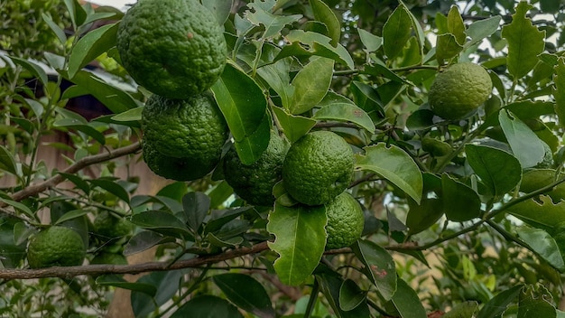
Input: For this image, determine the depth of the green lime fruit at column 185, row 126. Tell me briefly.
Output: 20 inches.
Input: I'd like to know the width of the unripe citrus fruit at column 256, row 172. Tell me briefly.
Output: Close to 2 inches.
Input: how wide is the glossy green leaf at column 297, row 240, more than 3.1 inches? Return a boolean.
Output: false
Input: The green lime fruit at column 185, row 126, length end to end? Tell me briefly.
Output: My estimate is 2 inches.
